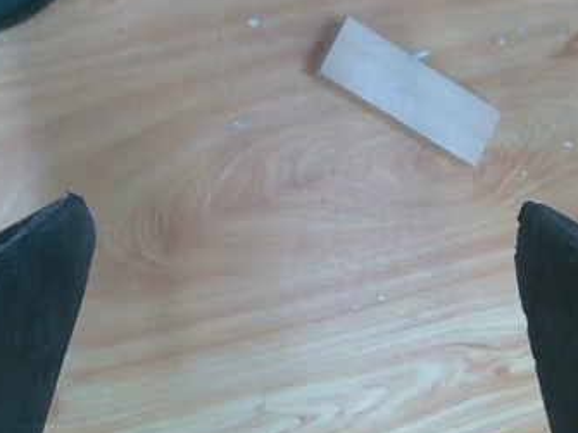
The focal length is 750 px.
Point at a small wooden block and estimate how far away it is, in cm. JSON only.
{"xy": [371, 68], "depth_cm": 28.9}
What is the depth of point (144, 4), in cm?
28.0
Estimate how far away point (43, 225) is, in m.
0.125
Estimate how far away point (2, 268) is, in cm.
10.7
